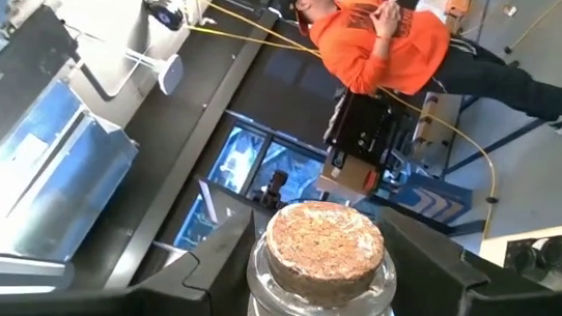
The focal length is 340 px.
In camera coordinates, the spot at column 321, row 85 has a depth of 3.89 m.
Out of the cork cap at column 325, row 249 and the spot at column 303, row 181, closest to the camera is the cork cap at column 325, row 249.
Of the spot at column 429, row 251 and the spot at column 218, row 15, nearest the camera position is the spot at column 429, row 251.
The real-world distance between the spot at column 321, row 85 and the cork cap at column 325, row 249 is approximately 3.93 m.
